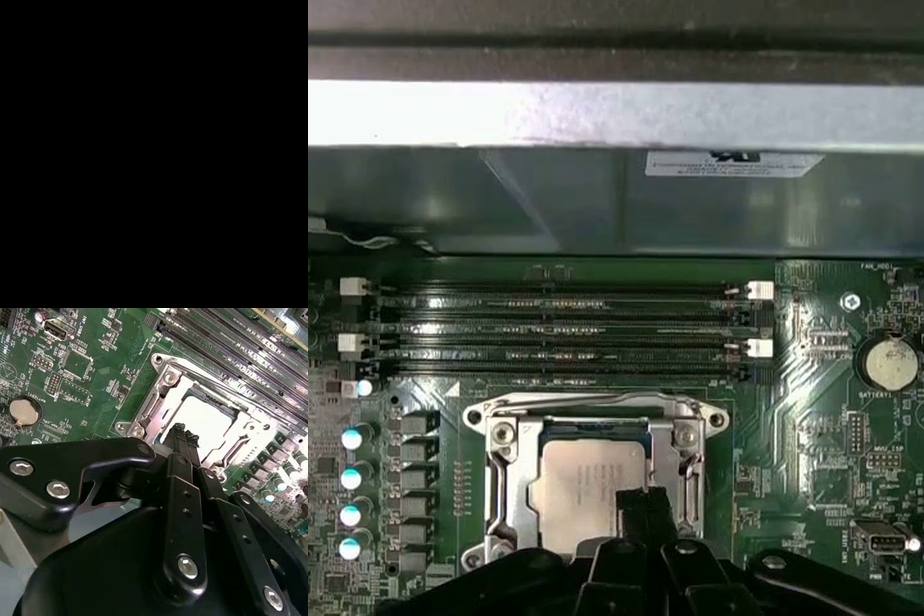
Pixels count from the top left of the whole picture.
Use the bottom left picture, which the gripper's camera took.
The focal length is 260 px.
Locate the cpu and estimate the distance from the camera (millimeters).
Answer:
(202,423), 180 millimeters

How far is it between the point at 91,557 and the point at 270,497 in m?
0.190

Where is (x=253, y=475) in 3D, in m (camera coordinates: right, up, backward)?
(0.082, -0.011, -0.208)

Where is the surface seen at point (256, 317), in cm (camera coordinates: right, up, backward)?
(6.1, 8.7, -14.9)

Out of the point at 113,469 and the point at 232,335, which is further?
the point at 232,335

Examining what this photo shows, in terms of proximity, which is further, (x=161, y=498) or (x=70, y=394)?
(x=70, y=394)

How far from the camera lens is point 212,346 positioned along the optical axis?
15.8 cm

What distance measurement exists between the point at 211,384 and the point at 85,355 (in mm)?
85

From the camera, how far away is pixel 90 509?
0.098 m

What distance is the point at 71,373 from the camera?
17.3 centimetres

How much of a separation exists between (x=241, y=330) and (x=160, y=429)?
82 millimetres

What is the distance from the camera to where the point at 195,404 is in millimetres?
173

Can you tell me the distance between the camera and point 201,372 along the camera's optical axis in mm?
167

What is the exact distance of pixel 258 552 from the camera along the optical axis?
79 mm

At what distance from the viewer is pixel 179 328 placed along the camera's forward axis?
0.152m

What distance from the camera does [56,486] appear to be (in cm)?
7.3

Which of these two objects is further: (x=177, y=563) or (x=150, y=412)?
(x=150, y=412)
